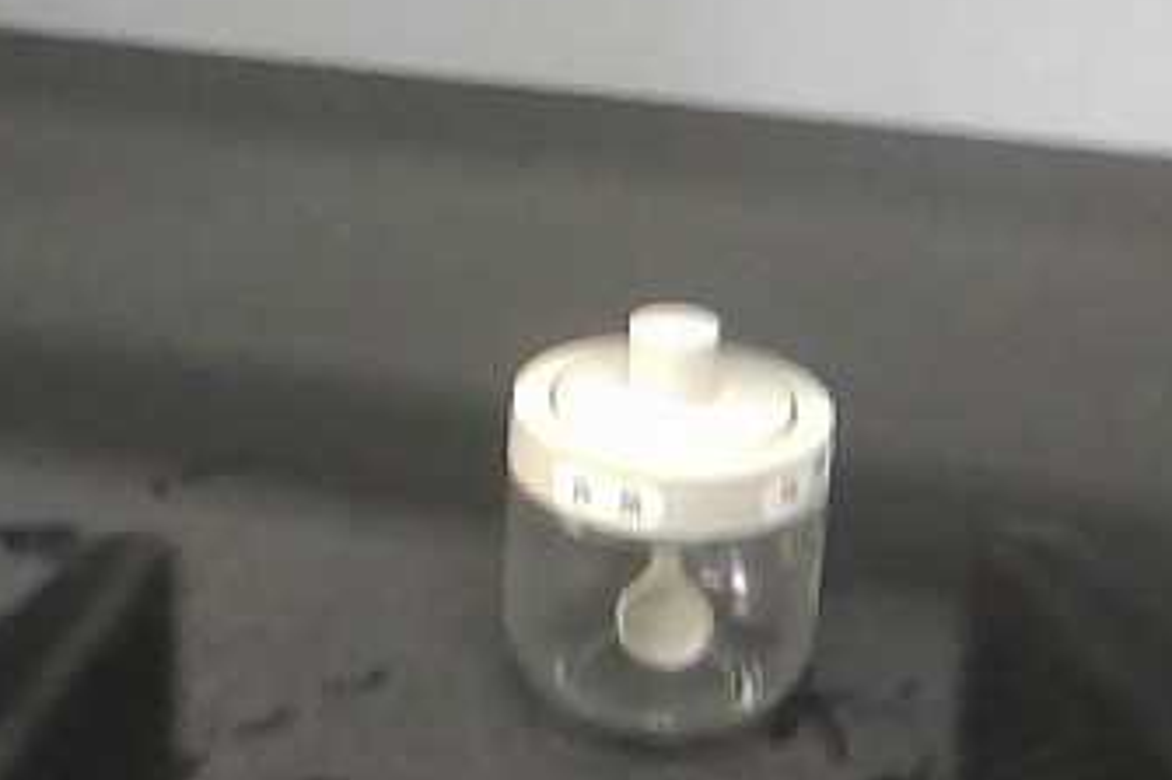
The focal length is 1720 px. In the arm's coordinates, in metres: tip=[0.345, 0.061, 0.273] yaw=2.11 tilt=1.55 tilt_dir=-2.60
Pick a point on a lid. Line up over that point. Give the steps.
Lid: pixel (680, 435)
Where the gripper would land: below the image
Gap right in the image ≈ 0.030 m
Gap up in the image ≈ 0.261 m
Image right, in the arm's axes = (cos(yaw), sin(yaw)) = (cos(2.11), sin(2.11)) = (-0.513, 0.858)
Image up, in the arm's axes = (-sin(yaw), cos(yaw)) = (-0.858, -0.513)
Move = gap right × image right + gap up × image up = 0.030 × (-0.513, 0.858) + 0.261 × (-0.858, -0.513) = (-0.239, -0.108) m
New position = tip + move = (0.345, 0.061) + (-0.239, -0.108) = (0.106, -0.047) m
Distance to move = √((-0.239)² + (-0.108)²) = 0.262 m
Already lined up (within 0.02 m)? 0.262 ≥ 0.02, so no
